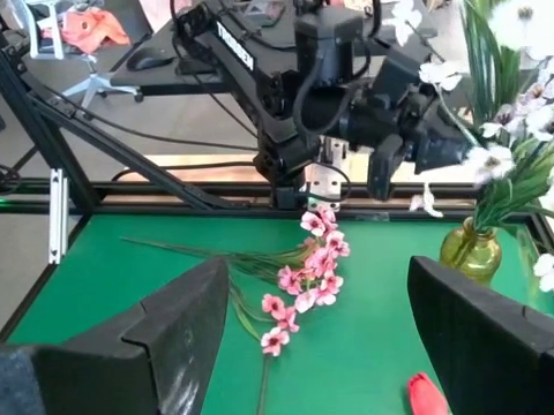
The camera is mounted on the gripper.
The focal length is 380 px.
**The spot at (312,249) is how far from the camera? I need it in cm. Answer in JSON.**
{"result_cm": 51.6}

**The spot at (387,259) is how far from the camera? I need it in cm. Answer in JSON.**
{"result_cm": 54.3}

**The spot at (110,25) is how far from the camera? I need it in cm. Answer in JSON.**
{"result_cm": 278.2}

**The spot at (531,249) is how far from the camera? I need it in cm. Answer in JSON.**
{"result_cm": 52.7}

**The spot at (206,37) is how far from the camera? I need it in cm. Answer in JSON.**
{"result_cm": 54.4}

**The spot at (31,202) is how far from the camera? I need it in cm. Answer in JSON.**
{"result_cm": 72.6}

